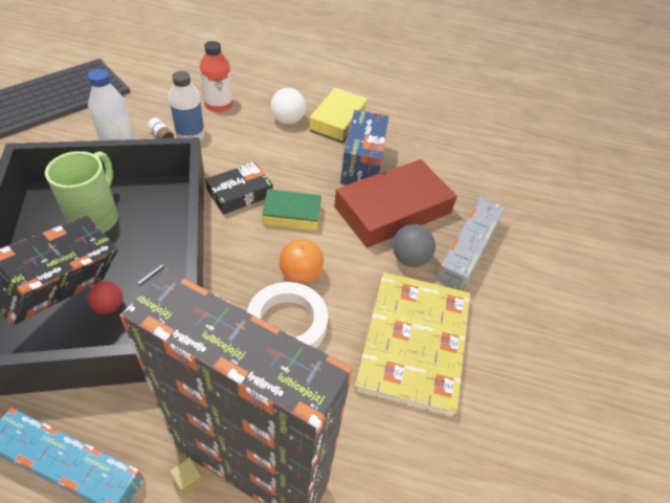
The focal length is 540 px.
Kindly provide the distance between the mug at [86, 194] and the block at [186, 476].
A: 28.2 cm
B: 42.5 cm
B
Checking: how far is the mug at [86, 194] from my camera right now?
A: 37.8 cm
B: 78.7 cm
B
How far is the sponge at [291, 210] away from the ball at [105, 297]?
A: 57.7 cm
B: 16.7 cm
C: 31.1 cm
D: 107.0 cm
C
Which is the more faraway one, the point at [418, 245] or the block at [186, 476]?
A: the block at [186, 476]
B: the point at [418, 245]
B
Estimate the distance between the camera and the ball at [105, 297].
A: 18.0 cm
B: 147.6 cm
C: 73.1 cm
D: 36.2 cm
C
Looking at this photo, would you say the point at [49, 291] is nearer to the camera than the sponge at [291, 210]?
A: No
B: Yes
B
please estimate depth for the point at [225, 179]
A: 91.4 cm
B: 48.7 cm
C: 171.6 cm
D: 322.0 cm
A
